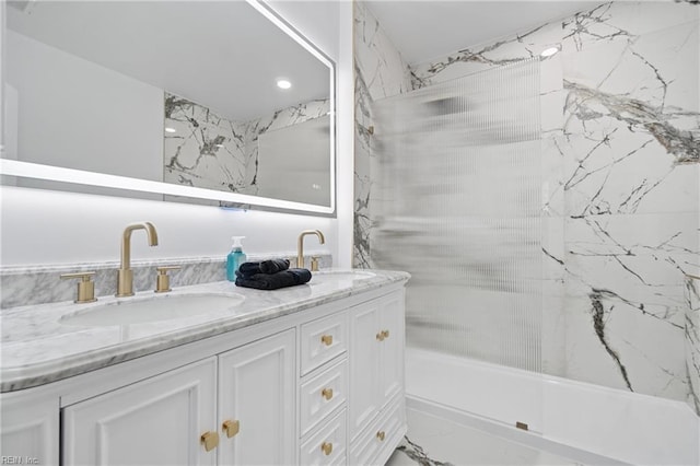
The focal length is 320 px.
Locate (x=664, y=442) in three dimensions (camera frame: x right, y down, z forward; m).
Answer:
(1.51, 1.01, 1.52)

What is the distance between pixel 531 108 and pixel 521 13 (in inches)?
40.0

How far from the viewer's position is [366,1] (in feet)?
7.11

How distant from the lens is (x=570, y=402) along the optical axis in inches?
73.9

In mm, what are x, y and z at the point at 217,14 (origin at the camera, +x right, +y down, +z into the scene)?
(-531, -872, 1260)

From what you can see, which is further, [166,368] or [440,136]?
[440,136]

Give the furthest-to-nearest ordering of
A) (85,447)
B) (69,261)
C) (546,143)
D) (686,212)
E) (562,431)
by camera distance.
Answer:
1. (546,143)
2. (686,212)
3. (562,431)
4. (69,261)
5. (85,447)

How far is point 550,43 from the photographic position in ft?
7.55

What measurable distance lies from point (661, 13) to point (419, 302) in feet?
7.67

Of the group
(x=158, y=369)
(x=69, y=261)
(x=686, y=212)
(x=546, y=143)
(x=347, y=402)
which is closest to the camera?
(x=158, y=369)

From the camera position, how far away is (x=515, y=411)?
1.64 metres

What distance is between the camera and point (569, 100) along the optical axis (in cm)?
218

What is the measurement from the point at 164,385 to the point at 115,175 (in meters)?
0.71

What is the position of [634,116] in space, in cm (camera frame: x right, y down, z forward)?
(180, -74, 199)

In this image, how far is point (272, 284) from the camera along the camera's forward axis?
1.02 meters

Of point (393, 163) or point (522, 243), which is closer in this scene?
point (522, 243)

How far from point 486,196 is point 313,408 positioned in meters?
1.50

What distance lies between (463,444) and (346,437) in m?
0.80

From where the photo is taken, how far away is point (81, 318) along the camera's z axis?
750 mm

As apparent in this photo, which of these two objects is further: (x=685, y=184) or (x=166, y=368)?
(x=685, y=184)

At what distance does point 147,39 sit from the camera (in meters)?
1.05

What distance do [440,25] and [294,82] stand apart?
4.62 ft

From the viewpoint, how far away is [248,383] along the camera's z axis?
73cm
